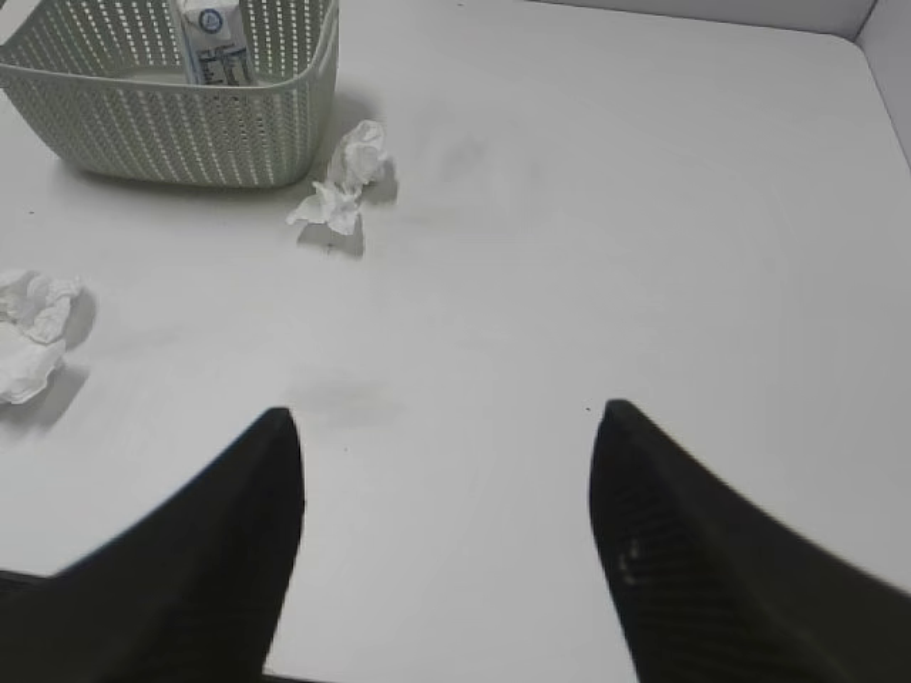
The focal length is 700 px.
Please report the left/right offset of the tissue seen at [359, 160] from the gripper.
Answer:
5.4 centimetres left.
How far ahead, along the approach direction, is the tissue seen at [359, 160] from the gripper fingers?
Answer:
36.6 centimetres.
